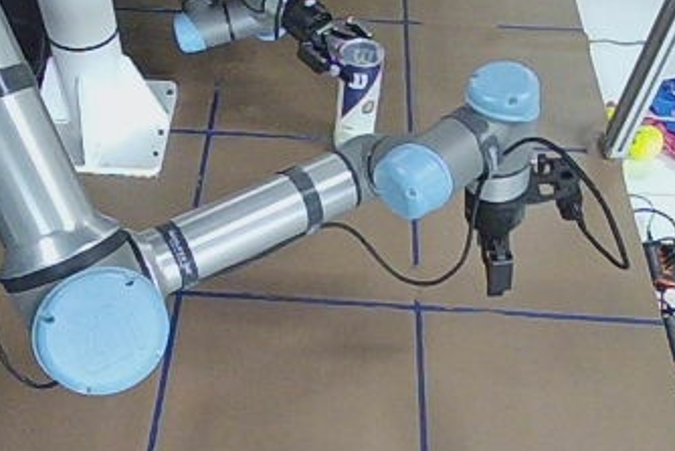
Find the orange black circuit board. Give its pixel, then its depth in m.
(663, 255), 1.386 m
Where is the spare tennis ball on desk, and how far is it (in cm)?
(645, 142), 154.9 cm
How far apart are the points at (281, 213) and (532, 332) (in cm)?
56.5
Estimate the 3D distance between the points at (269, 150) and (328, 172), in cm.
61.3
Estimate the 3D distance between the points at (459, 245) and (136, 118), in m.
0.655
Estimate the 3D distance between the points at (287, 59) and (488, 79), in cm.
90.5
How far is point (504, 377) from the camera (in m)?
1.159
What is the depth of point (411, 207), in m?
0.783
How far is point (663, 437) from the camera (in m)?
1.099
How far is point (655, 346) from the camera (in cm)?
118.7
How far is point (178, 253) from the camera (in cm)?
80.9
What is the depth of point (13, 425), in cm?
111.1
